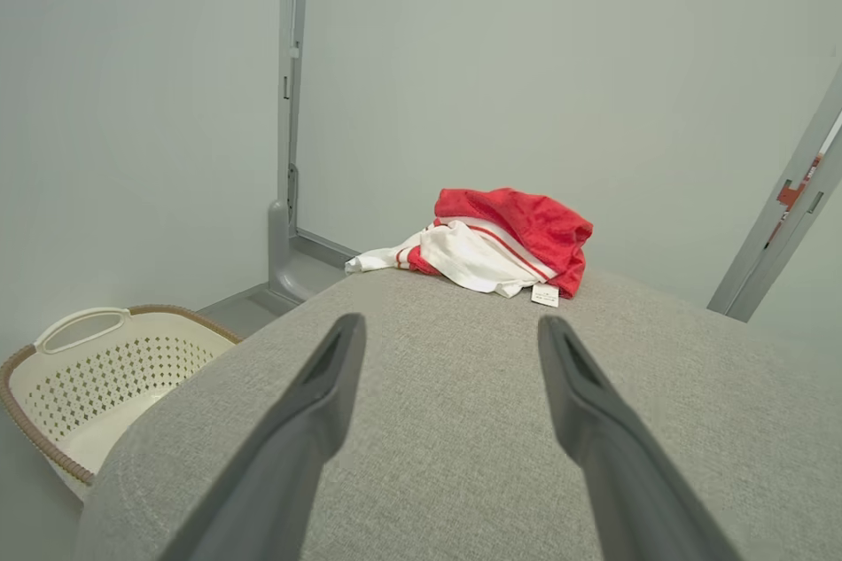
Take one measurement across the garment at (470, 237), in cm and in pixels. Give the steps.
True span ≈ 10.0 cm
Edges: (463, 286), (478, 190)
Apparent span = sqrt((478 - 463)^2 + (286 - 190)^2) = 97 px
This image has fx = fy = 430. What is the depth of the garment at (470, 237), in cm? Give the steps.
Depth = focal length * true span / apparent span = 430 * 10.0 / 97 = 44.3 cm
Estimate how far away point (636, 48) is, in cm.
68.1
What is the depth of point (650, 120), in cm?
71.3
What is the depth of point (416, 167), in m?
0.925
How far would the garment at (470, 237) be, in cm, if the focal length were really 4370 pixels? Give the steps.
Depth = focal length * true span / apparent span = 4370 * 10.0 / 97 = 450.5 cm
